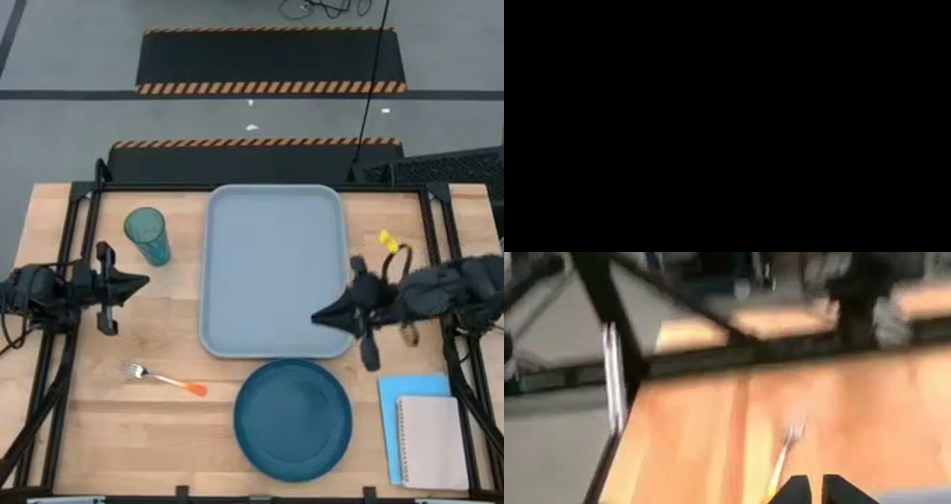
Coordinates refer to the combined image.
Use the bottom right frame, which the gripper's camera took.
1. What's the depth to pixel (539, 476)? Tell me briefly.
Pixel (539, 476) sits about 181.2 cm away.
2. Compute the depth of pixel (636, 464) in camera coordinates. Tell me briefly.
Depth: 57.8 cm.
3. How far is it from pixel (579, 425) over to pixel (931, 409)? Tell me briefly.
Just about 176.4 cm.
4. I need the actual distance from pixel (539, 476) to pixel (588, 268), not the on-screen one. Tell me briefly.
They're about 142.2 cm apart.
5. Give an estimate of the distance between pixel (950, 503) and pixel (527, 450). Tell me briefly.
They're about 190.3 cm apart.
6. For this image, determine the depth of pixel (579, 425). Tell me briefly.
Approximately 202.7 cm.
